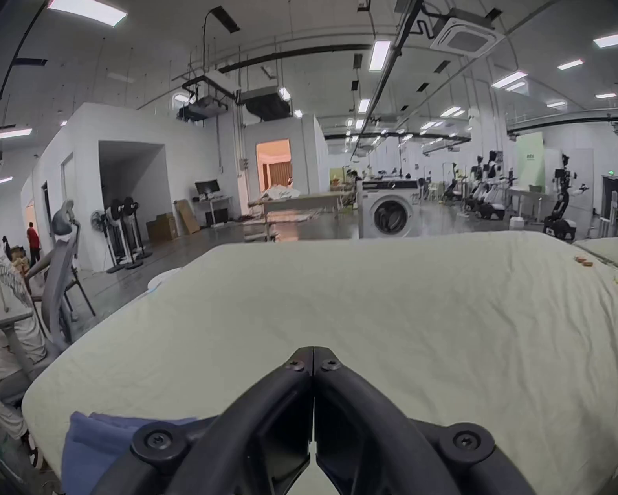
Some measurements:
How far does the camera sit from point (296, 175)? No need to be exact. 272 in
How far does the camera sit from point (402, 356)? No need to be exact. 13 in
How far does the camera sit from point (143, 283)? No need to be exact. 88 in
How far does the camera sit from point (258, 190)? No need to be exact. 282 in
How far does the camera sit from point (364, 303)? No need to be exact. 20 in
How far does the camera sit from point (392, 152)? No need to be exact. 289 in
